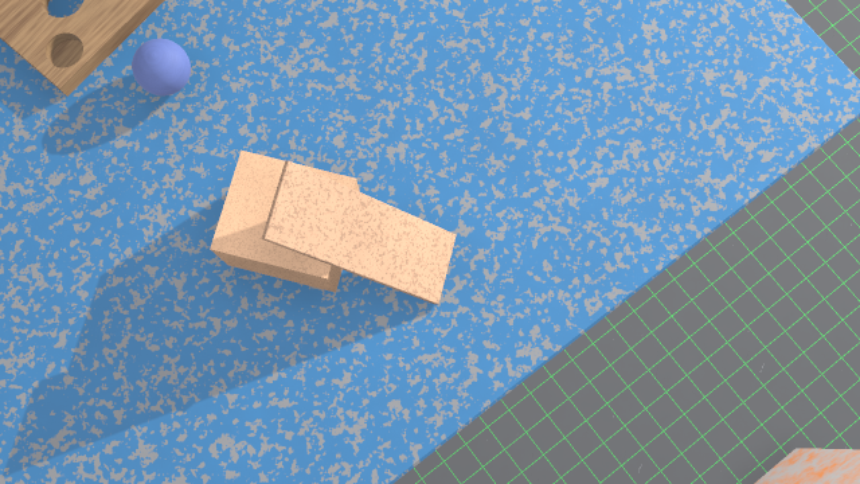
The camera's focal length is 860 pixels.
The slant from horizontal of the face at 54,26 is 0 deg.
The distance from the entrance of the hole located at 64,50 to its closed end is 0.5 inches.
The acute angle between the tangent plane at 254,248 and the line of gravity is 90 deg.
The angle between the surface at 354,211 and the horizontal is 37 deg.
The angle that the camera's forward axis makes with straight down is 13 deg.
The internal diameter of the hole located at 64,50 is 1.1 inches.
